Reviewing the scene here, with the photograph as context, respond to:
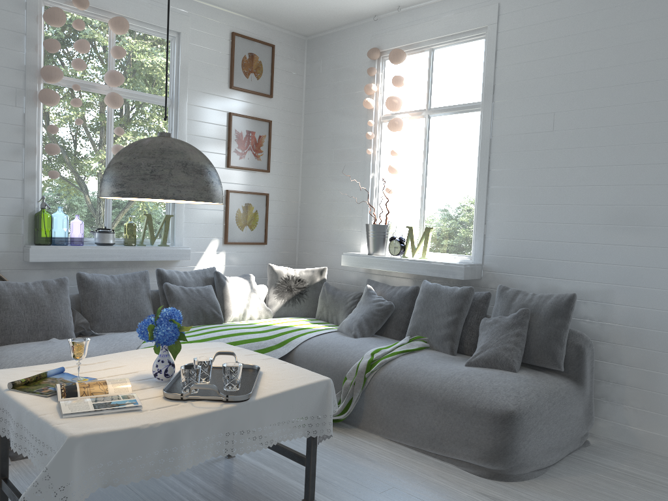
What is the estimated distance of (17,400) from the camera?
7.95 feet

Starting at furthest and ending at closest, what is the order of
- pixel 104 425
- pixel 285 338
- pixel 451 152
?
pixel 451 152 > pixel 285 338 > pixel 104 425

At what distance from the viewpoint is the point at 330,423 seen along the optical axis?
2898 mm

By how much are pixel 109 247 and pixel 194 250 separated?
96 cm

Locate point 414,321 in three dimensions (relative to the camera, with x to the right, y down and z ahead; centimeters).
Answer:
(67, 51, 484)

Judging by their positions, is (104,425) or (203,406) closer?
(104,425)

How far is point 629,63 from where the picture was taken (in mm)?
4258

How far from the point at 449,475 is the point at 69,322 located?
9.95 ft

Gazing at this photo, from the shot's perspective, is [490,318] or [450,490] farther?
[490,318]

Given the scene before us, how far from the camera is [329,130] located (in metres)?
6.52

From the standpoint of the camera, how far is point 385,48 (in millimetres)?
5901

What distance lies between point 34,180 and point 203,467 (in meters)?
2.89

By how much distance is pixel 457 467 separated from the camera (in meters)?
3.70

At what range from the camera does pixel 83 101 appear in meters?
5.13

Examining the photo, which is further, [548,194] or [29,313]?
[548,194]

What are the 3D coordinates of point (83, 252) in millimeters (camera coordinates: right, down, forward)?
(-2166, -71, 5008)

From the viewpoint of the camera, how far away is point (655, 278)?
4.15 meters

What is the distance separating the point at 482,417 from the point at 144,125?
4.06 metres

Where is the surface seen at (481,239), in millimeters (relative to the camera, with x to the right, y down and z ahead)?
(1308, -189, 5142)

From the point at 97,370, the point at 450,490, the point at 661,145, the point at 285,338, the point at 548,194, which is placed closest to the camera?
the point at 97,370

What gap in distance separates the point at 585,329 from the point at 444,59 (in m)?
2.79

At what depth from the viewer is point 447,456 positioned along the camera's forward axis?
3776 mm

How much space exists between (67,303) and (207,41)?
3.00 meters
